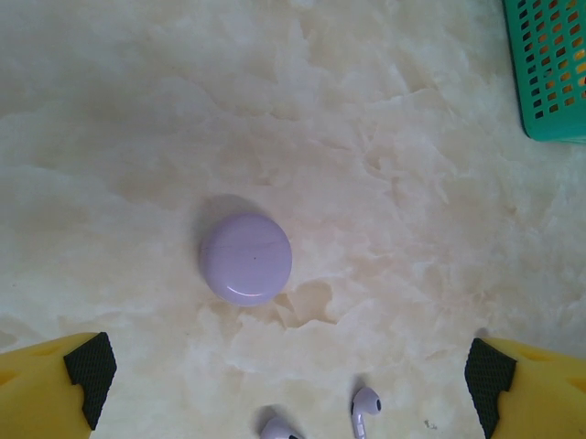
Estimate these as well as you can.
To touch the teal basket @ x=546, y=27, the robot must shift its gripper 22.0 cm right, 8.8 cm up and 28.1 cm forward.
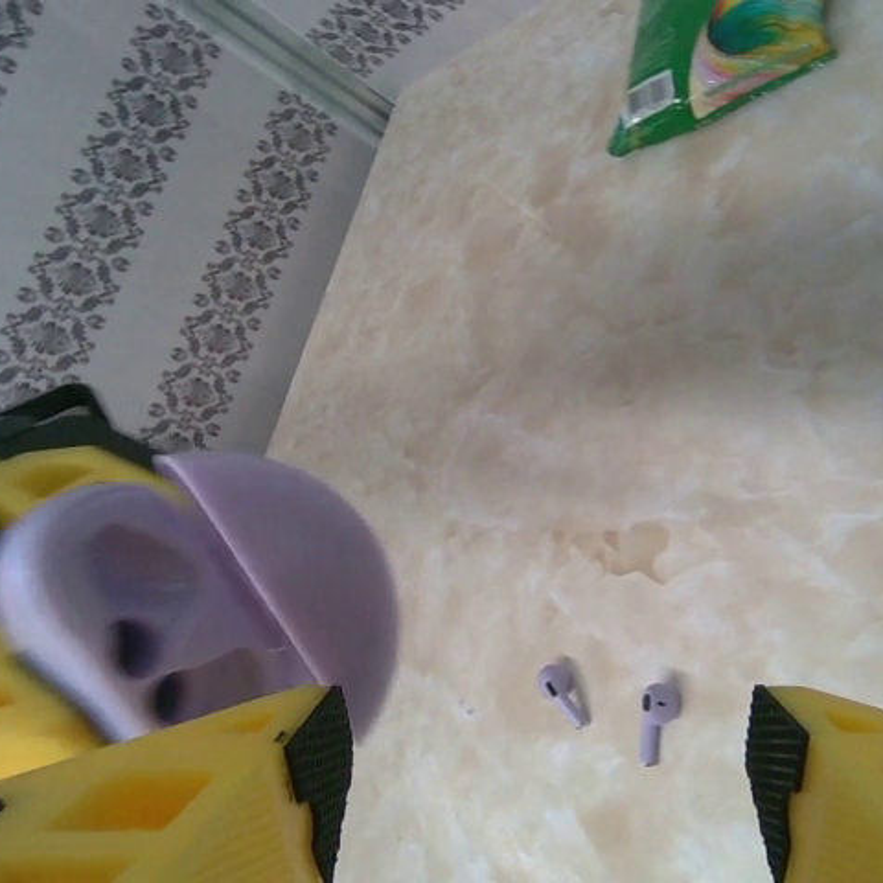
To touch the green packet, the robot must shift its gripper 8.2 cm right, 9.4 cm up and 34.6 cm forward.
